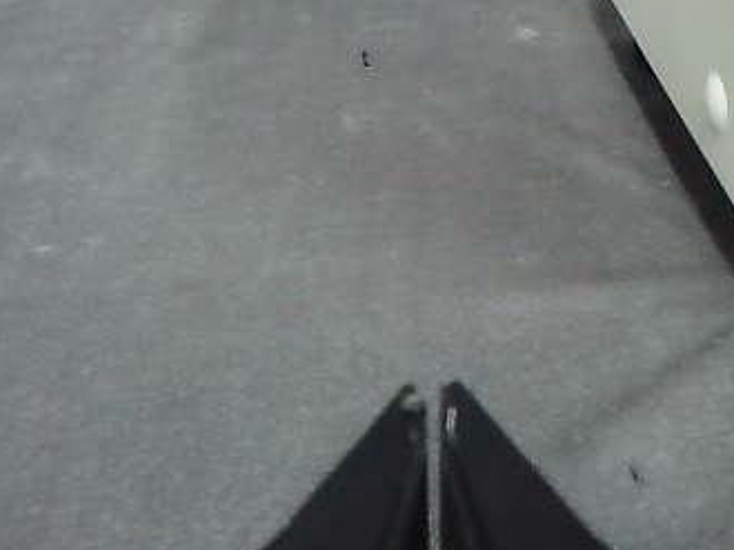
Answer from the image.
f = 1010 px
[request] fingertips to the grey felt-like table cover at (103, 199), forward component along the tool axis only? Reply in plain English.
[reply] Counting only the direction the gripper points, the grey felt-like table cover is ahead of the jaw tips by 9.2 inches.
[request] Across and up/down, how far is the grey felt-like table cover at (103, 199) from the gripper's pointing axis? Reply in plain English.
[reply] To center the grey felt-like table cover at (103, 199) on the tool axis, the gripper moves 4.9 inches to the left and 2.7 inches down.
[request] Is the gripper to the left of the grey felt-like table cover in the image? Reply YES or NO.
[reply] NO
